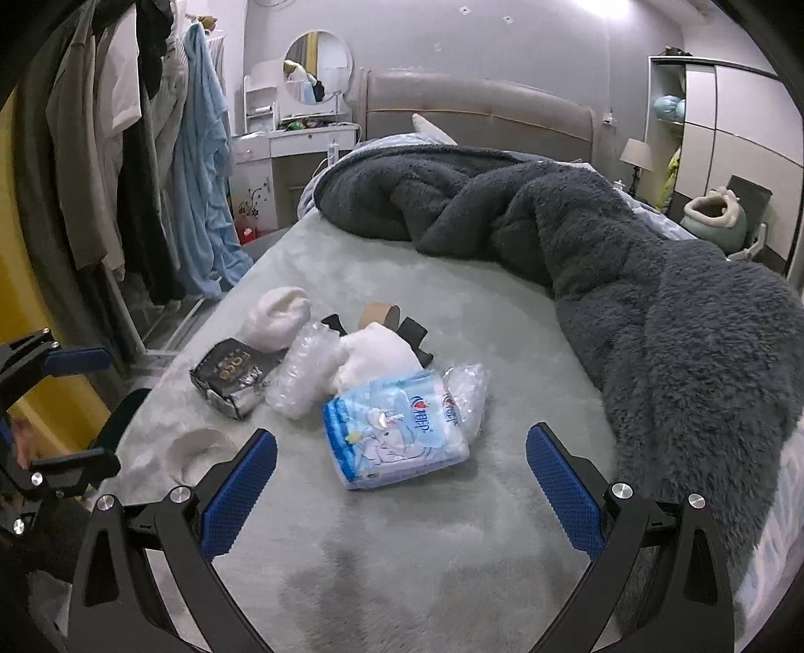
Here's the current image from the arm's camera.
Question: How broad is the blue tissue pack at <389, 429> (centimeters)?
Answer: It's about 7.5 cm across.

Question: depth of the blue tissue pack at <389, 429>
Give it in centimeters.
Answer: It's roughly 16.5 cm from the lens.

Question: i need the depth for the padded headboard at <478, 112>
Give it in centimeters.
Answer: 139.7 cm or so.

